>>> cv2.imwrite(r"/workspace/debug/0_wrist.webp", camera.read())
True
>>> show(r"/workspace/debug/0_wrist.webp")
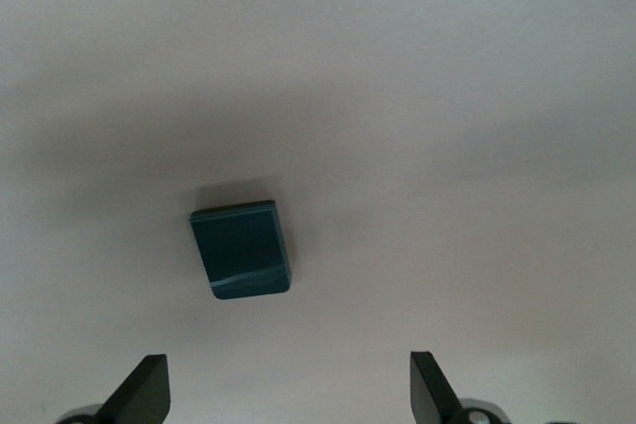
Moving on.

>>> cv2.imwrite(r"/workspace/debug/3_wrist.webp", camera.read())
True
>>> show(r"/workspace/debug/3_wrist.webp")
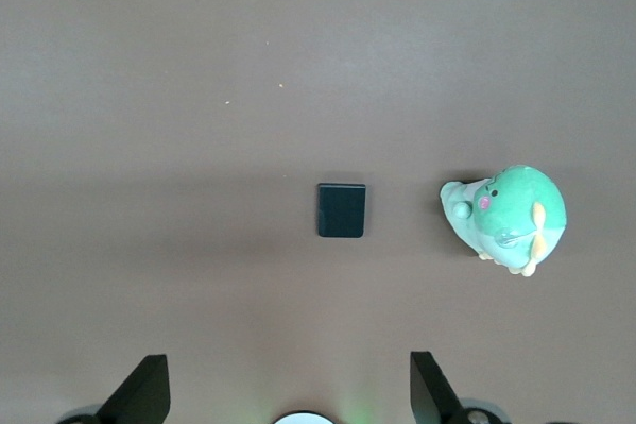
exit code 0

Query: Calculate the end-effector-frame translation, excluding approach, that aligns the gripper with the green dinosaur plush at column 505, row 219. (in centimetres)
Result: 23.2 to the right, 1.4 up
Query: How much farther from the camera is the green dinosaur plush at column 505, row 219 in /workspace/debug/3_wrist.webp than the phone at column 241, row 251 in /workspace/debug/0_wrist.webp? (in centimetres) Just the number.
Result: 12.7
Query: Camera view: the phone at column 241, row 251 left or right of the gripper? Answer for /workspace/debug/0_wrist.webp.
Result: left
